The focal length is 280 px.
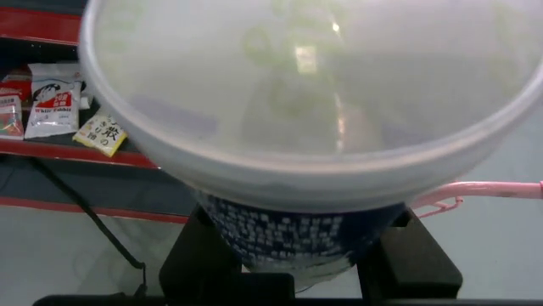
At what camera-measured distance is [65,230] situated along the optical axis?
3.545 ft

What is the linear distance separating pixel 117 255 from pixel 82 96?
1.981 feet

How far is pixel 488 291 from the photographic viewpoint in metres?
1.161

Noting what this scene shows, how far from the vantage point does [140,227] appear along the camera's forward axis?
110.7cm

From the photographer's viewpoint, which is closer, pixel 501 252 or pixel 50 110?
pixel 50 110

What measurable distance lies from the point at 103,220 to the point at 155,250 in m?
0.246

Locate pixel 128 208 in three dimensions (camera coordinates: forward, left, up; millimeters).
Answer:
(1080, 549, -210)

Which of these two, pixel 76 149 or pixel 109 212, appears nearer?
pixel 76 149

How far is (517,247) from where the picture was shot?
4.040ft

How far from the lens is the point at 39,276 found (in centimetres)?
101.1

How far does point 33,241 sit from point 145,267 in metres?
0.439

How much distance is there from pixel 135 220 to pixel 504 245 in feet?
5.169

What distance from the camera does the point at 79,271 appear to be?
1.024 metres

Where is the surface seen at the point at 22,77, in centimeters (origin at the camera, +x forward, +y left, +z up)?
(81.7, 72.5, 22.3)

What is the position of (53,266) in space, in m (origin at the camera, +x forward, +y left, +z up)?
(1.026, 0.795, -0.411)

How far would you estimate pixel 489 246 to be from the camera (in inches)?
48.23

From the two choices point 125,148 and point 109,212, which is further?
point 109,212

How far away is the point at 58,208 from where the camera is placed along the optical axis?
43.26 inches

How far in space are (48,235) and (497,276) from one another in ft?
5.973

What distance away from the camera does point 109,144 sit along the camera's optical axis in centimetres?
73.5

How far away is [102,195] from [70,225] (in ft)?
0.538
